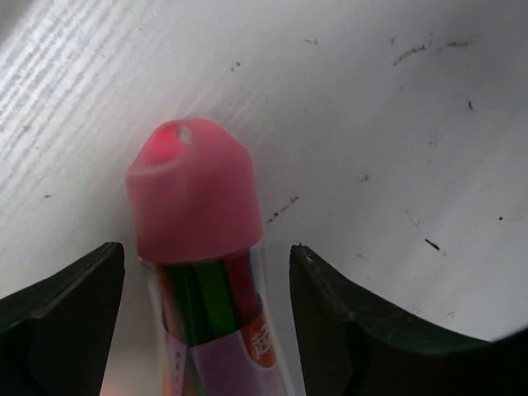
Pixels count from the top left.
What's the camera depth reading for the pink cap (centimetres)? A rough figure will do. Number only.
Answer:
13
